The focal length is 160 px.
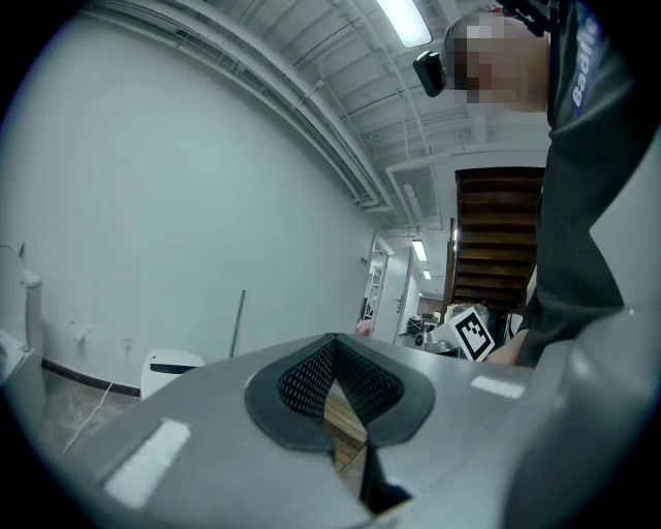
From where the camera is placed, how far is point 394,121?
115.6 centimetres

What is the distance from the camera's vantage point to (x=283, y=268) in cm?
133.0

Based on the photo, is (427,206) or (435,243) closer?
(427,206)

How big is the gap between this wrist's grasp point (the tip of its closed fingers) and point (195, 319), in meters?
1.168

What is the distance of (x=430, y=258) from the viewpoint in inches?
155.18

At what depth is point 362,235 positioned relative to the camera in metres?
2.359

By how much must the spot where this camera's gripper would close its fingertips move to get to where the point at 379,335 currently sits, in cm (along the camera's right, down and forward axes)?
(87.9, 132.9, 252.6)

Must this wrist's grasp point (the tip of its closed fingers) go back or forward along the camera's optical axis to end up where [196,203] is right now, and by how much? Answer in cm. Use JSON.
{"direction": "forward", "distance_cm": 66.8}

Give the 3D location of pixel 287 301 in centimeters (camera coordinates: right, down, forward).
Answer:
(-39.8, 37.5, 136.9)

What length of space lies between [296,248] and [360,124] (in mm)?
1447

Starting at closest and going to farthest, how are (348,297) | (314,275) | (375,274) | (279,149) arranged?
(279,149), (314,275), (348,297), (375,274)

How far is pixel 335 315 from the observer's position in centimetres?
192.5

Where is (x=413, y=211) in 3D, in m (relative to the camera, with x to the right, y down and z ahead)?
(1.293, -0.769, 2.225)

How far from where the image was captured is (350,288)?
7.105ft

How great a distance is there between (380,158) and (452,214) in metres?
1.363

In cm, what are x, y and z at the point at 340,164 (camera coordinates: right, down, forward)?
(10.7, -112.6, 167.0)

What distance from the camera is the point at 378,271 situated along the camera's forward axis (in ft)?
12.608

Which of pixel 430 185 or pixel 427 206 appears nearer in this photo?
pixel 430 185

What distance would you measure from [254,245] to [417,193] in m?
2.218

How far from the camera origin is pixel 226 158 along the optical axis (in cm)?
87.8

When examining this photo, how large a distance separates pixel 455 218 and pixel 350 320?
7.408 feet

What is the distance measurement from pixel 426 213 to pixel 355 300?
73.51 inches

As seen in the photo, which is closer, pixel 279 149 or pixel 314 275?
pixel 279 149

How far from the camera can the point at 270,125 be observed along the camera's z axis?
42.71 inches

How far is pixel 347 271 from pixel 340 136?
1563mm

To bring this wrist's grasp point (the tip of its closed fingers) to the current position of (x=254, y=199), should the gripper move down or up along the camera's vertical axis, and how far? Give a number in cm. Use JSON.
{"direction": "up", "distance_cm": 51.8}

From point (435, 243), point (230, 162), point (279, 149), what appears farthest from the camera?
point (435, 243)
